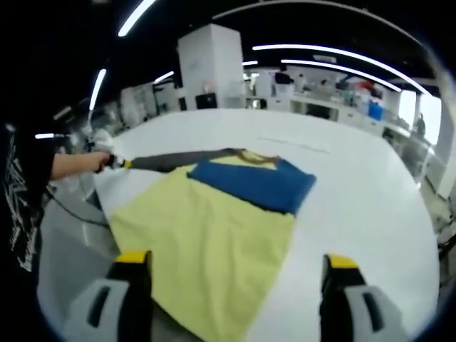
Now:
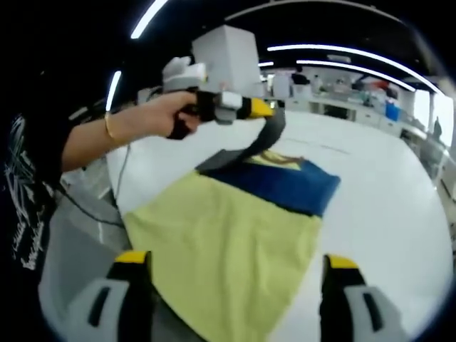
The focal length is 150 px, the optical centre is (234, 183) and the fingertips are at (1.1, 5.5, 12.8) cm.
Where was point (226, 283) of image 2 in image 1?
[206, 279]
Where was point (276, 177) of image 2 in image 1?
[253, 177]
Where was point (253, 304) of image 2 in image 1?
[232, 299]
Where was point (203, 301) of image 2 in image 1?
[186, 296]
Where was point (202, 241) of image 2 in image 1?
[182, 239]
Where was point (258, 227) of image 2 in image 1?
[235, 226]
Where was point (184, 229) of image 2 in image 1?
[165, 228]
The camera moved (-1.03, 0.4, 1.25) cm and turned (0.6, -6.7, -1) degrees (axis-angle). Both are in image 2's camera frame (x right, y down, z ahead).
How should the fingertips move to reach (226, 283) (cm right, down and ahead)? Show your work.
Match in image 1: (206, 279)
Lens distortion: too large to triangulate
Estimated depth ≈ 16.5 cm
Right of the camera ≈ -1.0 cm
Down from the camera ≈ 13.1 cm
From the fingertips = (right, down, depth) - fingertips = (-1.0, 13.1, 16.5) - (1.1, 5.5, 12.8) = (-2.1, 7.6, 3.7) cm
Would closing now pinch that exact spot? no
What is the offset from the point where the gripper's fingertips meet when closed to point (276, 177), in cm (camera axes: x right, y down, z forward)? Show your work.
Match in image 1: (253, 177)
Lens distortion: small
Corrected for the turn = (253, 177) rotated by (-0.6, 6.7, 1) degrees = (271, 179)
Parallax in x = 271 - 276 = -5 px, too small to triangulate
Estimated depth ≈ 32.3 cm
Right of the camera ≈ 9.5 cm
Down from the camera ≈ -1.2 cm
From the fingertips = (right, down, depth) - fingertips = (9.5, -1.2, 32.3) - (1.1, 5.5, 12.8) = (8.4, -6.7, 19.5) cm
Would closing now pinch that exact spot? no
